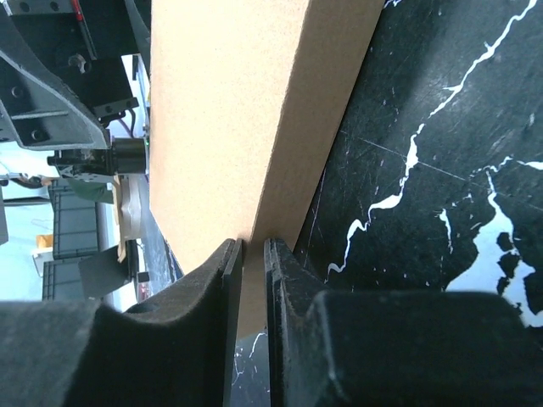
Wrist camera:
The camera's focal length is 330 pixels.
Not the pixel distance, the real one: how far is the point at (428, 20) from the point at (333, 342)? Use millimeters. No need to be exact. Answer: about 94 mm
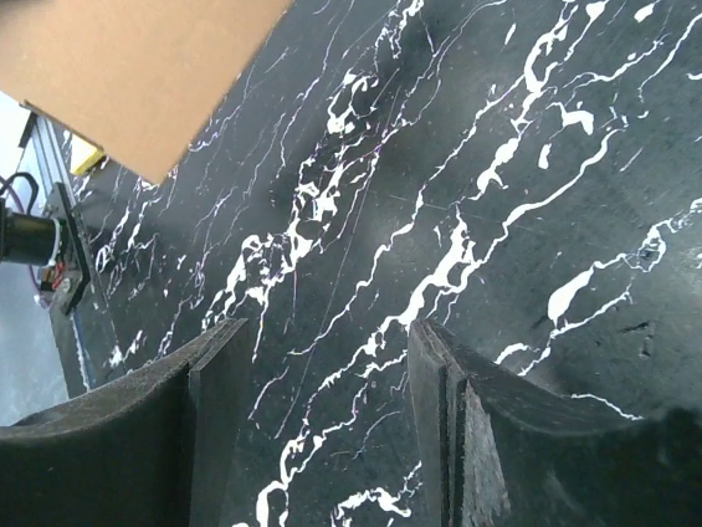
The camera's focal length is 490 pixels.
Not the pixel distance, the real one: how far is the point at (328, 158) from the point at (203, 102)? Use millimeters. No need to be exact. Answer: about 83 mm
